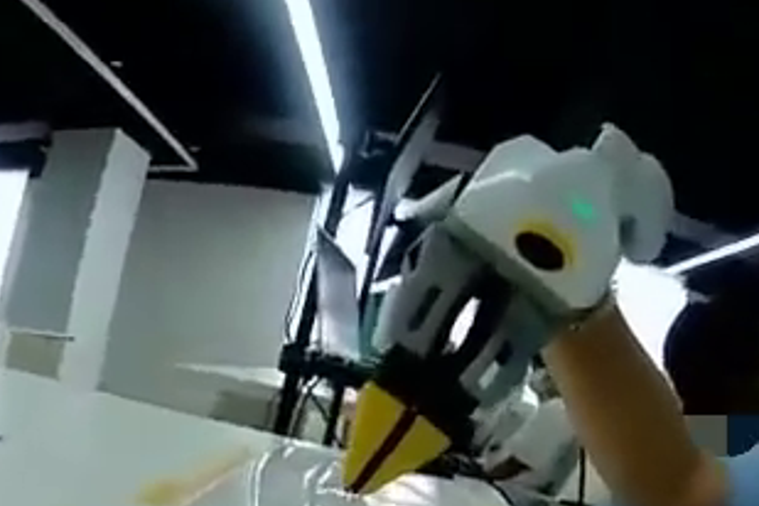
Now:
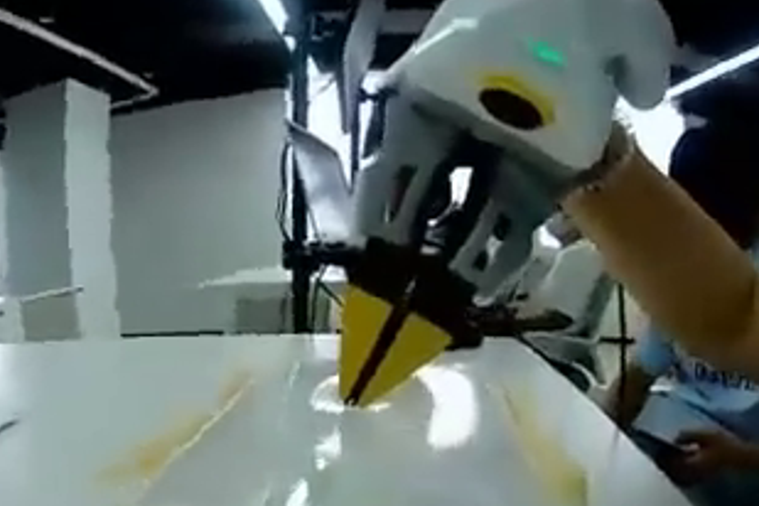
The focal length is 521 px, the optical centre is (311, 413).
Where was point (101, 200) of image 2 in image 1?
[116, 257]
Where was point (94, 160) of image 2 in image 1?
[120, 217]
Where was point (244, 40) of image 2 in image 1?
[291, 140]
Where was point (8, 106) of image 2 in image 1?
[56, 137]
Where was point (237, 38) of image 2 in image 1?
[285, 136]
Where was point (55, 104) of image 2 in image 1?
[99, 149]
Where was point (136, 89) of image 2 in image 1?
[178, 159]
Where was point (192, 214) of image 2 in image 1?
[197, 296]
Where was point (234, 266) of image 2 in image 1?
[227, 358]
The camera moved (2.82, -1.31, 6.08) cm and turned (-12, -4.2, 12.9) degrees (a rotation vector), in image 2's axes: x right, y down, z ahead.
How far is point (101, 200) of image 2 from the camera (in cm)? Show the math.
Match in image 1: (116, 257)
Lens distortion: too large to triangulate
Estimated depth ≈ 440.5 cm
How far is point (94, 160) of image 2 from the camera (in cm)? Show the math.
Match in image 1: (120, 217)
Lens distortion: too large to triangulate
Estimated depth ≈ 419.1 cm
